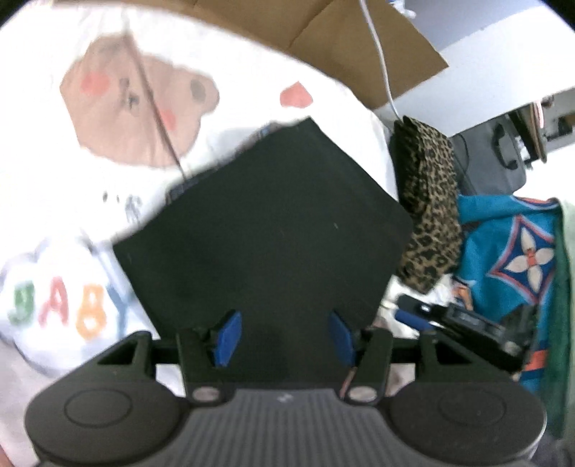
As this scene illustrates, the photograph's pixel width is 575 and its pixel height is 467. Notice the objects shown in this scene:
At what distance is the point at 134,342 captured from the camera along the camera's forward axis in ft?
0.274

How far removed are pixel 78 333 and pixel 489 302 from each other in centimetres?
73.0

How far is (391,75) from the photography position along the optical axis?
1.353 feet

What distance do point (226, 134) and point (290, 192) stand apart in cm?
10.6

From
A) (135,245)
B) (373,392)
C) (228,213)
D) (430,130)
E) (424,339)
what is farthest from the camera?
(430,130)

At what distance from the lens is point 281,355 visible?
0.238 meters

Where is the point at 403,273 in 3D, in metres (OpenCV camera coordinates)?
(0.187, 0.035, 0.406)

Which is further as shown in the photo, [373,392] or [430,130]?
[430,130]

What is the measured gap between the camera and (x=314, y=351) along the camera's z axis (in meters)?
0.255

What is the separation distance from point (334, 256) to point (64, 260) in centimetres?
27.5

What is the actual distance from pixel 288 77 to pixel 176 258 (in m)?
0.356

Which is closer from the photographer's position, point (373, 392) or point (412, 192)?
point (373, 392)

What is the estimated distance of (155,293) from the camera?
195 mm

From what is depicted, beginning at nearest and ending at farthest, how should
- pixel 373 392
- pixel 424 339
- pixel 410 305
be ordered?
pixel 373 392
pixel 424 339
pixel 410 305

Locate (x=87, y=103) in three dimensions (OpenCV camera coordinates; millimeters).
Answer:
(-218, -161, 194)

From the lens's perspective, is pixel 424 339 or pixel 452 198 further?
pixel 452 198

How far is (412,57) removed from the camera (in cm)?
35.7

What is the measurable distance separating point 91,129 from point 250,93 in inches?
8.56

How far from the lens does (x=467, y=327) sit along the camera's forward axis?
22.7cm

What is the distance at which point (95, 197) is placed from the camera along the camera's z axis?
0.638 feet

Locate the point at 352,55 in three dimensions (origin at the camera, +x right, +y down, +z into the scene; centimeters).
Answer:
(12.2, -37.4, 39.9)

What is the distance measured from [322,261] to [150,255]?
0.572 feet

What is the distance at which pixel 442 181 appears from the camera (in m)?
0.440
